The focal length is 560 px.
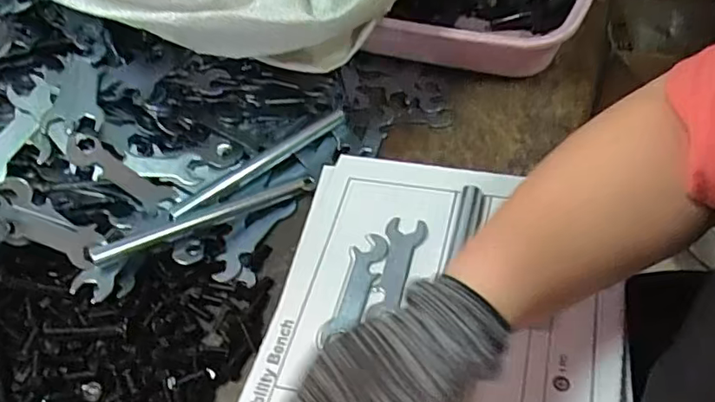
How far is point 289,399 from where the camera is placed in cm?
35.8

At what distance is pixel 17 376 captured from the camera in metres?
0.38

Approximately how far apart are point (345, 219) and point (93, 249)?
194 mm

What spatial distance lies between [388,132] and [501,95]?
113mm

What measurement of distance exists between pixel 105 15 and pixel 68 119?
0.304 ft

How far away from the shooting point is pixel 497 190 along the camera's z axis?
43.5cm

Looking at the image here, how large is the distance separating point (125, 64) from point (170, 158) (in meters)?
0.09

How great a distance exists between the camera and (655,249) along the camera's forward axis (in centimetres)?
29.8

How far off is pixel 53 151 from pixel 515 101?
39.8 cm

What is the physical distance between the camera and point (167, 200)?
47.4 cm

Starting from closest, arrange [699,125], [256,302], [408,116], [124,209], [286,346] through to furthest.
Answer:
1. [699,125]
2. [286,346]
3. [256,302]
4. [124,209]
5. [408,116]

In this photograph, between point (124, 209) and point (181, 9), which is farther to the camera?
point (124, 209)

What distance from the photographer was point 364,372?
0.783 ft

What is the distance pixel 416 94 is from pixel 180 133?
8.89 inches

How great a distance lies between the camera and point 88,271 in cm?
42.6

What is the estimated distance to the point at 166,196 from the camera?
0.47 meters

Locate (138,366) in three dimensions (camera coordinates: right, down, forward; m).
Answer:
(-0.152, 0.115, 0.392)

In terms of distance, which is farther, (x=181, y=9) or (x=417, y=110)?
(x=417, y=110)

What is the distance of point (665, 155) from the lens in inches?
11.28

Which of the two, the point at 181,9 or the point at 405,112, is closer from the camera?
the point at 181,9

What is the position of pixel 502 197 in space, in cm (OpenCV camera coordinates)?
(11.2, -0.3, 43.5)

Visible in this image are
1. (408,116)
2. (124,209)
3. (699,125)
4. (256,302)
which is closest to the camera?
(699,125)

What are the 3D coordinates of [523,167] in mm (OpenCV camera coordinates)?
(140, -28, 477)
